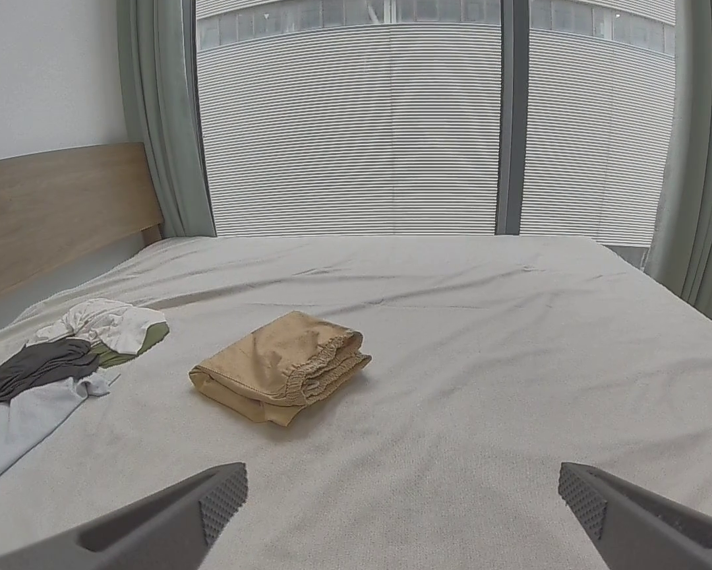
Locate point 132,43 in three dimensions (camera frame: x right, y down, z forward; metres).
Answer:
(-1.017, -1.058, 1.205)

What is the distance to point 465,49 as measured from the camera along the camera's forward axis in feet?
4.004

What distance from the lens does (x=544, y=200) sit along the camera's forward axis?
127.8 cm

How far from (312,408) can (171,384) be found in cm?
27.4

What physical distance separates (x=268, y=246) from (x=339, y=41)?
916 millimetres

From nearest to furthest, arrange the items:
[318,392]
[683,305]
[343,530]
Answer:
[343,530] < [318,392] < [683,305]

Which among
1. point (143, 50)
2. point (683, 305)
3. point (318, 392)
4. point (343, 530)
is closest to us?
point (343, 530)

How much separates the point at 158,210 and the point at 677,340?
195.7cm

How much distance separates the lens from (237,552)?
0.287 meters

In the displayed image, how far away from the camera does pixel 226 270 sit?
1.094 m

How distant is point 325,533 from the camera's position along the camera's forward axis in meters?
0.303

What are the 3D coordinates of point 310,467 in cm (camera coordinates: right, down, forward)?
(-6.0, 22.0, 38.7)

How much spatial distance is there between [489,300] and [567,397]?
34.9 centimetres

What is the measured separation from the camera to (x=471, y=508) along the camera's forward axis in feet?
1.001

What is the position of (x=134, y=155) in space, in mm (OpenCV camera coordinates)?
(-1003, -578, 1368)

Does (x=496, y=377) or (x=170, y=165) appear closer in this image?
(x=496, y=377)

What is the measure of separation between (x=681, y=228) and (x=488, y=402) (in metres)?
1.372

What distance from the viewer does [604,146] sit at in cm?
113.4

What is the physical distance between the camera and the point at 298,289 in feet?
2.931

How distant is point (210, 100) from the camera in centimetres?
144.9

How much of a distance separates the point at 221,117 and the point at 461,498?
5.561 ft

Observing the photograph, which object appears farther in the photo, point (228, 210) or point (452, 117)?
point (228, 210)

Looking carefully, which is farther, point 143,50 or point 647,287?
point 143,50
